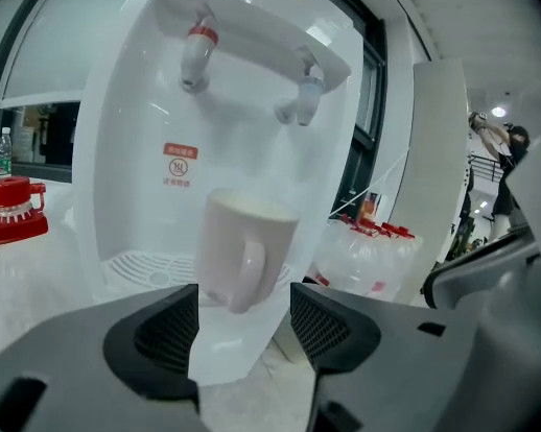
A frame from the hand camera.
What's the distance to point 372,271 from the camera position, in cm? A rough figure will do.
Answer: ~56 cm
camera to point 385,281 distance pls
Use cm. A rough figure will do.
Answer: ~62 cm
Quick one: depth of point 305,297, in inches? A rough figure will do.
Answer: ~3 in
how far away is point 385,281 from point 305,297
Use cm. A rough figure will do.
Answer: ~78 cm
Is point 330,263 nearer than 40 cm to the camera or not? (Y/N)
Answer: N
